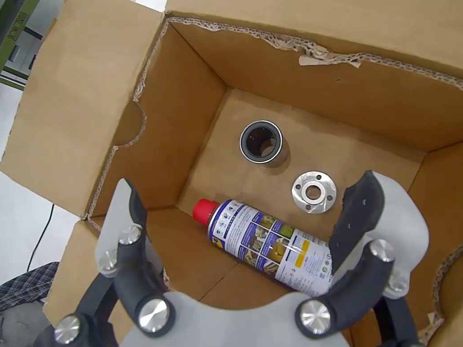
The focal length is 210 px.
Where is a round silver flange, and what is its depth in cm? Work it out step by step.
Pixel: (314, 192)
Edges: (291, 192), (336, 192)
Size in pixels = 336 - 291 = 45 px
Actual size ≈ 5.9 cm
Distance from the camera = focal length * actual size / size in pixels = 210 * 5.9 / 45 = 27.5 cm
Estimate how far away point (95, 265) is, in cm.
19.7
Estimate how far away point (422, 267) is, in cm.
15.5
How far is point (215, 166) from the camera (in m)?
0.337
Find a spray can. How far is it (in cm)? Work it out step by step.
Pixel: (265, 244)
Edges: (253, 266), (276, 219)
Size in pixels = sqrt((276 - 253)^2 + (266 - 219)^2) = 52 px
Actual size ≈ 6.2 cm
Distance from the camera = focal length * actual size / size in pixels = 210 * 6.2 / 52 = 25.0 cm
